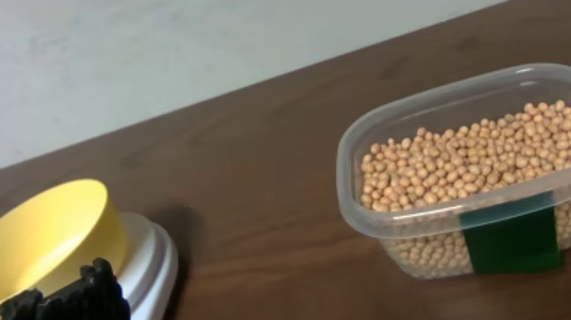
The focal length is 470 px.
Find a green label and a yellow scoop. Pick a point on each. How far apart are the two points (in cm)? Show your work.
Green label: pixel (512, 243), depth ≈ 25.0 cm
Yellow scoop: pixel (60, 230), depth ≈ 36.7 cm
Difference in the image plane ≈ 31.4 cm
Depth difference = 36.7 - 25.0 = 11.7 cm
Distance = √(difference in the image plane² + depth difference²) = √(31.4² + 11.7²) = 33.5 cm
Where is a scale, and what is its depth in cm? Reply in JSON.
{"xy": [147, 274], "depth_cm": 33.3}
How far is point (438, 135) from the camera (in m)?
0.311
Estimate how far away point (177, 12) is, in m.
0.578
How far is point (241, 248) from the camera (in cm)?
37.3
